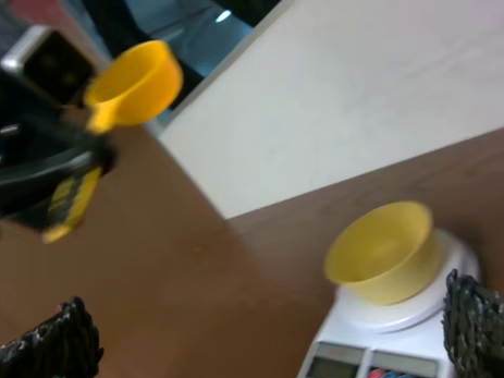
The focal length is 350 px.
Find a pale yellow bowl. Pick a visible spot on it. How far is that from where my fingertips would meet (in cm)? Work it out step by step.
Where the fingertips would meet: at (256, 324), depth ≈ 9.5 cm
Pale yellow bowl: at (384, 256), depth ≈ 39.7 cm
Forward = object depth − fingertip depth = 39.7 − 9.5 = 30.2 cm
Right of the fingertips ≈ 14.4 cm
Down from the fingertips ≈ 3.5 cm
Total distance = √(forward² + right² + down²) = √(30.2² + 14.4² + 3.5²) = 33.6 cm
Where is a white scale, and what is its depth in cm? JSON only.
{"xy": [377, 352], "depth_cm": 32.7}
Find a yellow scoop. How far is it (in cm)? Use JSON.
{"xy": [133, 92], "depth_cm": 22.2}
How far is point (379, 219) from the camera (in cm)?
40.3
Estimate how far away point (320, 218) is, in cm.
70.1
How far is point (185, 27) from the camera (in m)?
0.862
